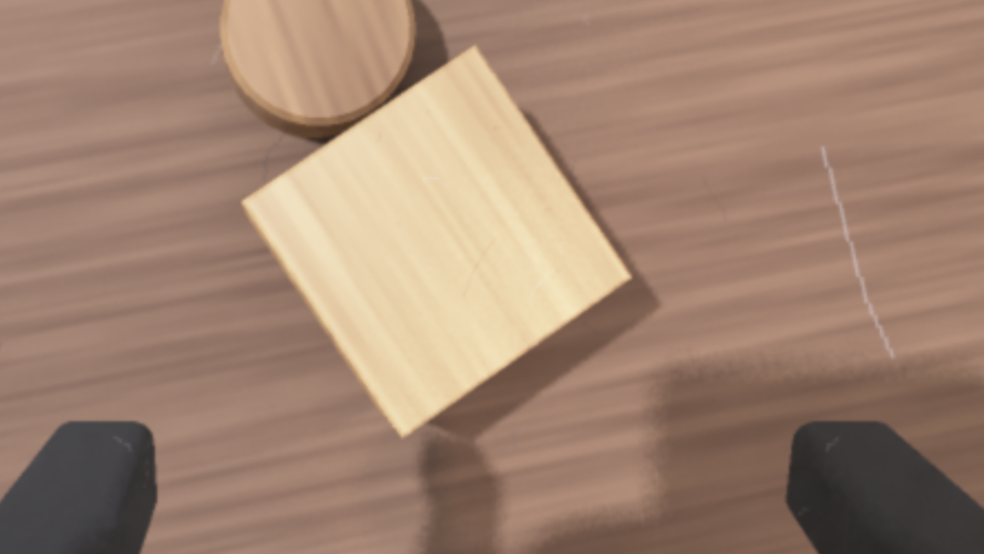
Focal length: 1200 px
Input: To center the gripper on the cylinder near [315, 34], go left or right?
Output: I'd say left.
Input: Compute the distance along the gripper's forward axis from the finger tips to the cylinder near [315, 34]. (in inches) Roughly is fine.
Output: Close to 5 in.
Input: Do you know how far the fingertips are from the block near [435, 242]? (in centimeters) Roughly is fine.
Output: I estimate 8 cm.
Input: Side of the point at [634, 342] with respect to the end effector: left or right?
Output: Right.
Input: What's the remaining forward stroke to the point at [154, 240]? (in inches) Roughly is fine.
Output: Estimated 5 in.
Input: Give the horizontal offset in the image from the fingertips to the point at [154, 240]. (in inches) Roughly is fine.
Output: Something like 2 in left.
